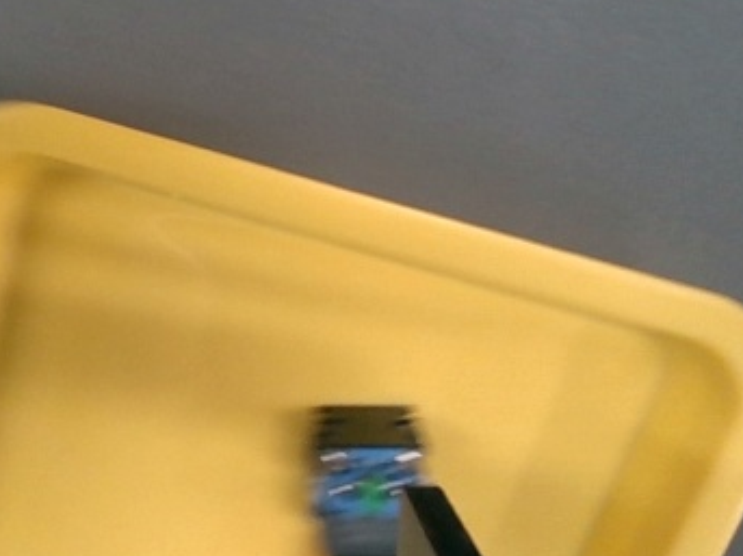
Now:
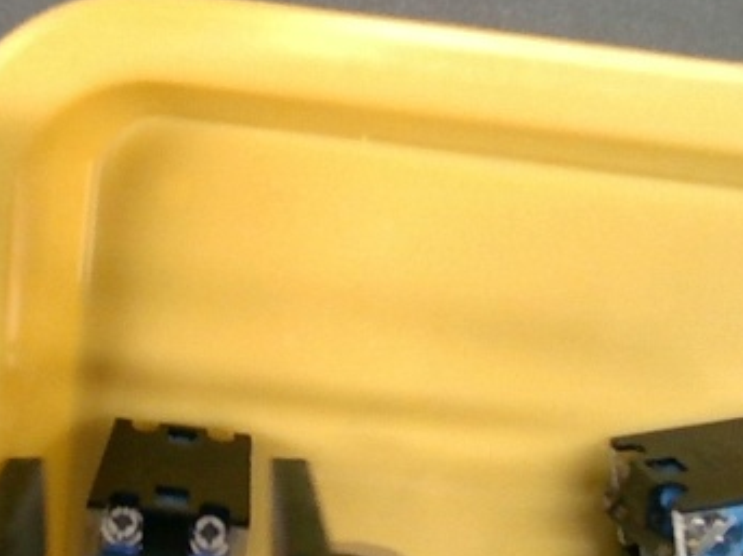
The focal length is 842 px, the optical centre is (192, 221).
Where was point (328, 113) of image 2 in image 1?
[141, 183]
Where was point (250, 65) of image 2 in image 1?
[97, 151]
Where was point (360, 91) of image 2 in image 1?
[157, 175]
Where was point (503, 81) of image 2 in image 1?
[239, 182]
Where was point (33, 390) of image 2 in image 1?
out of view
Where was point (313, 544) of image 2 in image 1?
on the gripper
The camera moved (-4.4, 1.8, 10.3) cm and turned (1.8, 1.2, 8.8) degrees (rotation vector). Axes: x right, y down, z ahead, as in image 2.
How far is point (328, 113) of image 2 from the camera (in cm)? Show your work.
Match in image 1: (141, 183)
Lens distortion: small
Without the rotation = (141, 183) rotated by (-1.8, -1.2, -8.8) degrees = (120, 219)
Disparity in x = 120 − 328 = -208 px
Pixels from centre = 120 − 192 = -72 px
Depth = (focal length × move right − pixels from centre × move ahead) ÷ disparity = (842 × (-4.4) − (-72) × 10.3) ÷ (-208) = (-3704.8 − (-741.6)) ÷ (-208) = -2963.2 ÷ (-208) = 14.2 cm
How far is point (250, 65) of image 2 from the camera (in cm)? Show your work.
Match in image 1: (97, 151)
Lens distortion: small
Without the rotation = (97, 151) rotated by (-1.8, -1.2, -8.8) degrees = (72, 194)
Disparity in x = 72 − 250 = -178 px
Pixels from centre = 72 − 192 = -120 px
Depth = (focal length × move right − pixels from centre × move ahead) ÷ disparity = (842 × (-4.4) − (-120) × 10.3) ÷ (-178) = (-3704.8 − (-1236)) ÷ (-178) = -2468.8 ÷ (-178) = 13.9 cm
